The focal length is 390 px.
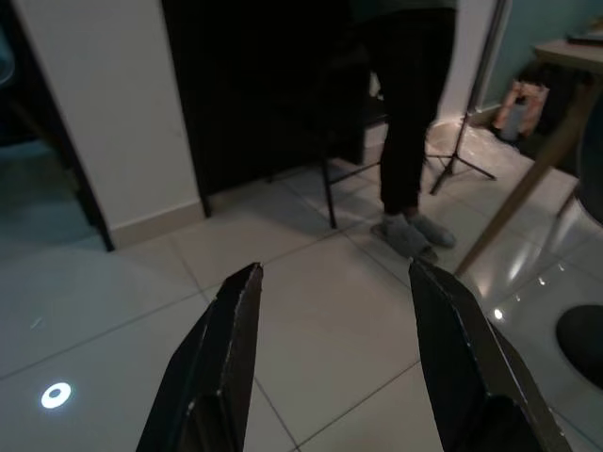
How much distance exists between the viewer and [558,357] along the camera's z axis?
98.4 centimetres

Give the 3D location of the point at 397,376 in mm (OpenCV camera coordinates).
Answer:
(226, 375, 949)

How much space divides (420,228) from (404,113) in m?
0.42

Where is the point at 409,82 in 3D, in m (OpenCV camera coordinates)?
(0.275, -0.376, 1.020)

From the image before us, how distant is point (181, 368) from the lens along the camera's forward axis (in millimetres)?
72

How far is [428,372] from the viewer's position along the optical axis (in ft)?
0.30

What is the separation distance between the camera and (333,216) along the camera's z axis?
1.37 metres

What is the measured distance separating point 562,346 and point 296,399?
2.269 feet

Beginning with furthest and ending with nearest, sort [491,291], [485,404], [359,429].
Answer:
[491,291] > [359,429] > [485,404]

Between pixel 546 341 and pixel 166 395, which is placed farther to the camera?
pixel 546 341

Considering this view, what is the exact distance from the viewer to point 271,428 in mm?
857

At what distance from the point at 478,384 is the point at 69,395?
109.0 centimetres

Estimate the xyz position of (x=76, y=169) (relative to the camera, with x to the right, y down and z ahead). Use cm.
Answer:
(-66.4, -16.1, 111.5)

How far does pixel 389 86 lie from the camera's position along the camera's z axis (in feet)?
3.45

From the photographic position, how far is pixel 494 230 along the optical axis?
3.517 feet

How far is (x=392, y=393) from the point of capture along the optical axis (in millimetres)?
915

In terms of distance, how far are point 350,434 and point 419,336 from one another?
0.86 metres

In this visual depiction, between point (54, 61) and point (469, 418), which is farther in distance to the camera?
point (54, 61)

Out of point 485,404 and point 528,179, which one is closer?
point 485,404

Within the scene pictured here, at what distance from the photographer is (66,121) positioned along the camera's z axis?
1.03m

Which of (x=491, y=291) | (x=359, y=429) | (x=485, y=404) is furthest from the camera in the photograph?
(x=491, y=291)

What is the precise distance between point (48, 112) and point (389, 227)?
105.2cm

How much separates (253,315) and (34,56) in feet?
3.76
